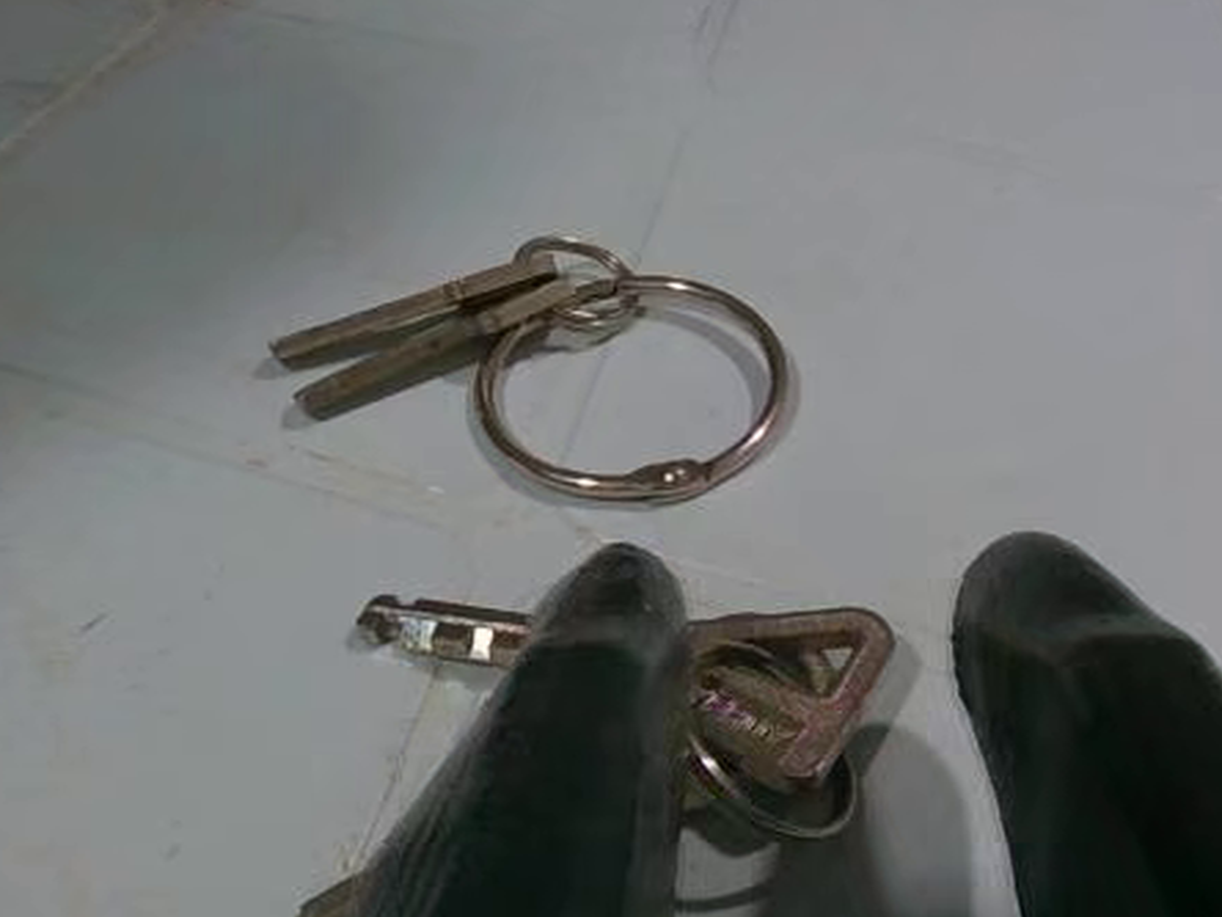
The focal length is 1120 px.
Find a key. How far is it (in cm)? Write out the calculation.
Pixel: (370, 329)
Endpoints: (279, 360), (554, 268)
Span in the image = √((554 - 279)² + (360 - 268)²) = 290 px
Real span ≈ 4.0 cm
Depth = focal length × real span / span in the image = 1120 × 4.0 / 290 = 15.4 cm
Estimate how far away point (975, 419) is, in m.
0.154
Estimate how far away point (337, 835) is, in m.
0.108
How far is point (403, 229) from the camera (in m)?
0.177
